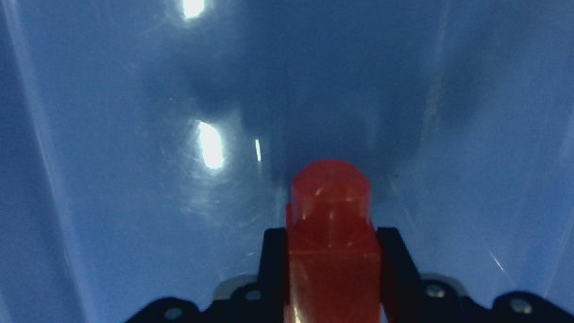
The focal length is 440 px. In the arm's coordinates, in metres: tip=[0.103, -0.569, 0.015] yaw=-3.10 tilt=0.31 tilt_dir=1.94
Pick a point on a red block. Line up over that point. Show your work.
Red block: at (333, 245)
Going straight down, the gripper lands at: (331, 255)
Gap right in the image ≈ -0.002 m
Gap up in the image ≈ 0.019 m
Image right, in the arm's axes = (cos(yaw), sin(yaw)) = (cos(-3.10), sin(-3.10)) = (-0.999, -0.042)
Image up, in the arm's axes = (-sin(yaw), cos(yaw)) = (0.042, -0.999)
Move = gap right * image right + gap up * image up = -0.002 * (-0.999, -0.042) + 0.019 * (0.042, -0.999) = (0.003, -0.019) m
Goal = tip + move = (0.103, -0.569) + (0.003, -0.019) = (0.106, -0.588) m
Distance to move = sqrt(0.003^2 + (-0.019)^2) = 0.019 m
Lined up to begin with (within 0.02 m)? 0.019 < 0.02, so yes
